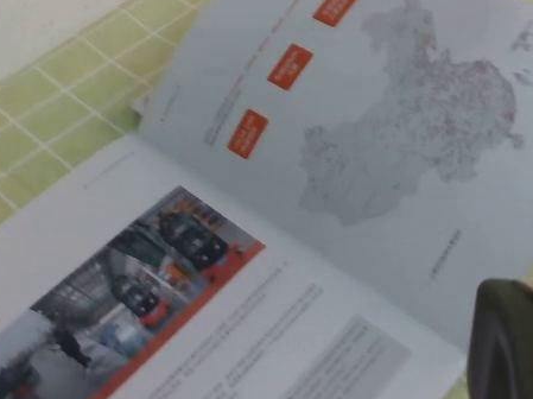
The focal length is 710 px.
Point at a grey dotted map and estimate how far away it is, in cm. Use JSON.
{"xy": [444, 112], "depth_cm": 44.4}
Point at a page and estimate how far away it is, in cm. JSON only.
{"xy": [416, 118], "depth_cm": 45.1}
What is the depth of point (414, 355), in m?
0.405
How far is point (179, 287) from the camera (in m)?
0.450
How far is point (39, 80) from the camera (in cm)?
59.9
